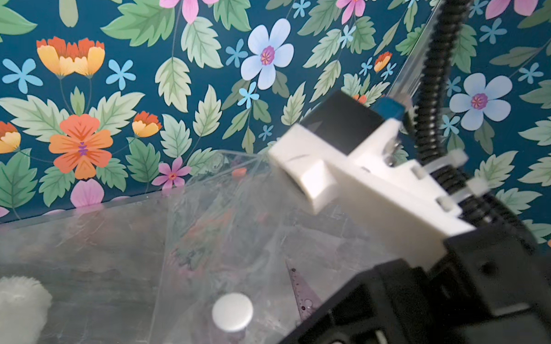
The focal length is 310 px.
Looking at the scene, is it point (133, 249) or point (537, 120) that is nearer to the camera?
point (133, 249)

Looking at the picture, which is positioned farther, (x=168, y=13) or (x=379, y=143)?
(x=168, y=13)

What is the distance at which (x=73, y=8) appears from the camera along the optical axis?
26.8cm

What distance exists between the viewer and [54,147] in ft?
1.047

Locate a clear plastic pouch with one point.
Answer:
[217,242]

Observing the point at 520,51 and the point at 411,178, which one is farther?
the point at 520,51

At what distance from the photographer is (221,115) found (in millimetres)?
450

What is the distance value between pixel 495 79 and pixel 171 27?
0.548 m

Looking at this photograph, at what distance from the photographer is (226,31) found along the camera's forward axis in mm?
382

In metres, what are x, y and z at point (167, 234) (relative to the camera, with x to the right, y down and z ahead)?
(-0.142, 0.077, 0.377)

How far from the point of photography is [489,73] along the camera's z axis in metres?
0.607

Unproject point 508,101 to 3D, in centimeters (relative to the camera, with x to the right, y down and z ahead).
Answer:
(37.9, -10.6, 59.5)

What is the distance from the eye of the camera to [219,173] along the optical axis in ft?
1.656

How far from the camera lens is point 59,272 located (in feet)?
0.952

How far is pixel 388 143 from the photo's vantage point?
5.15 inches

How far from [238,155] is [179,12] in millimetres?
235

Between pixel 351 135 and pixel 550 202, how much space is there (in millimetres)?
611

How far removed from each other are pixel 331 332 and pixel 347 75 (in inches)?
21.08

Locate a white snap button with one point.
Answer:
(232, 312)
